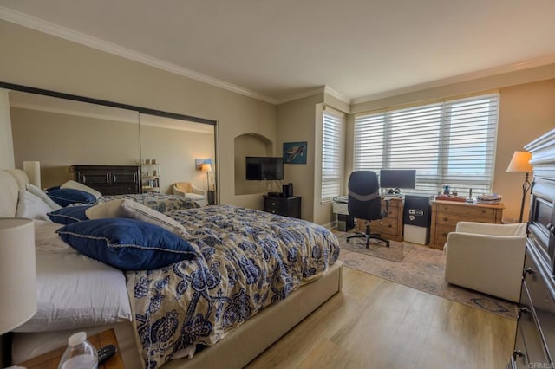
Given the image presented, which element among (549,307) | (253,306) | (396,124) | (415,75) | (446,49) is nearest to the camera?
(549,307)

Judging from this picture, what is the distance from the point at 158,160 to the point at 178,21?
1681 millimetres

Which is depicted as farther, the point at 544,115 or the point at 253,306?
the point at 544,115

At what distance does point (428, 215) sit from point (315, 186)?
75.2 inches

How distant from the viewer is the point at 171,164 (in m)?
3.14

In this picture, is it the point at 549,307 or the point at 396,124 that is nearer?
the point at 549,307

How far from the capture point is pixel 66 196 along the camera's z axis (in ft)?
6.98

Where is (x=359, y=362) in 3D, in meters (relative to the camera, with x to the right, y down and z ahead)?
(0.54, 1.18, 1.45)

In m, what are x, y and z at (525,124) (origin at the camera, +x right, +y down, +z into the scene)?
(3.46, -0.84, 3.07)

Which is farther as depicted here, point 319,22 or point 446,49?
point 446,49

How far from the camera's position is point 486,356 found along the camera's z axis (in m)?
1.49

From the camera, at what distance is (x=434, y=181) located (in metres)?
3.85

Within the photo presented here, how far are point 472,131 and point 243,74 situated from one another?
3702mm

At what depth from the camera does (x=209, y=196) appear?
3.60 metres

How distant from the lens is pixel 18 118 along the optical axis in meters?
2.09

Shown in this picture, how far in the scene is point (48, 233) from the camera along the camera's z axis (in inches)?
48.8

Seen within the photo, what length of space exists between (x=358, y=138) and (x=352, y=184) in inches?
68.1

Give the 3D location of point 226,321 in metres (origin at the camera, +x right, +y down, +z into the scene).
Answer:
(-0.29, 0.78, 1.25)

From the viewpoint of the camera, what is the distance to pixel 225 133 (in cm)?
378

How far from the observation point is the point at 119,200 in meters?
1.36

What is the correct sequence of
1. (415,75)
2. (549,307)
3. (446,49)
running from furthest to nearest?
(415,75)
(446,49)
(549,307)

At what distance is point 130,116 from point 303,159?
2.80 meters

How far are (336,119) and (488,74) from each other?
90.8 inches
